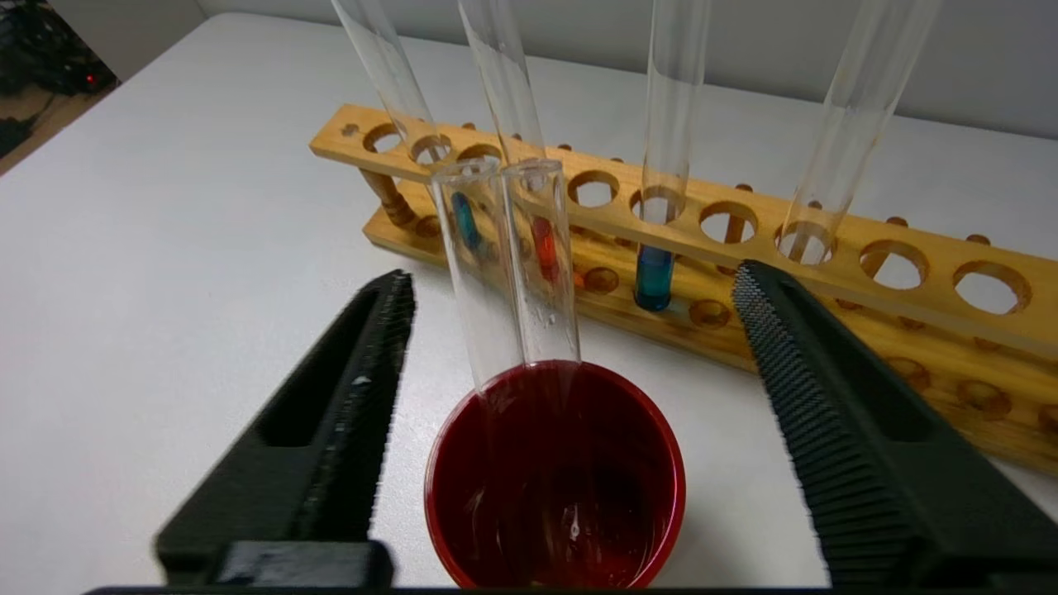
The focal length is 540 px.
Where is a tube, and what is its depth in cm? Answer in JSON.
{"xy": [843, 147], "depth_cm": 15.6}
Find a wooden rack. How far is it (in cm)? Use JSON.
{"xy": [975, 356], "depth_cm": 24.0}
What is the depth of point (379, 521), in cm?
25.4
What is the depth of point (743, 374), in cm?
26.8
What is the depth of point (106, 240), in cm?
40.0
